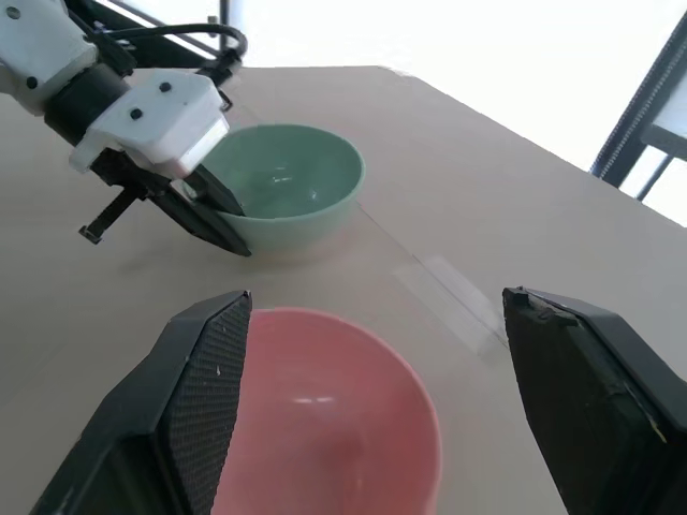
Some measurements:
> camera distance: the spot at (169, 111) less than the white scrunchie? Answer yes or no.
Not found
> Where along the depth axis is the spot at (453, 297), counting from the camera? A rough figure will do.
14 in
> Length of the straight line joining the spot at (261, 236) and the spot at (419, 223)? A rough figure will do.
7 in
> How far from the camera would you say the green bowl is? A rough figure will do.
16 in
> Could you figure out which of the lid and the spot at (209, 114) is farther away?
Not found
